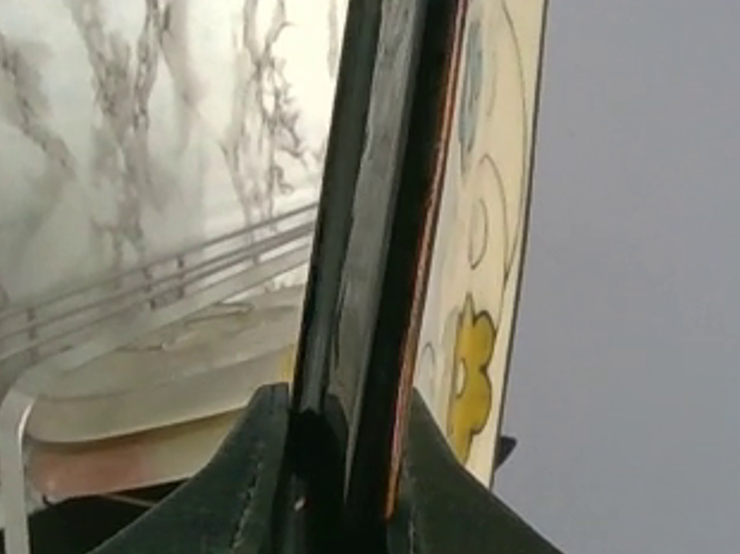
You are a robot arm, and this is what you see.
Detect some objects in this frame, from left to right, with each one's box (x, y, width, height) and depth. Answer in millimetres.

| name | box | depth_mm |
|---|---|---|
| white plate | [26, 287, 277, 160] | 383 |
| white plate | [29, 411, 212, 90] | 378 |

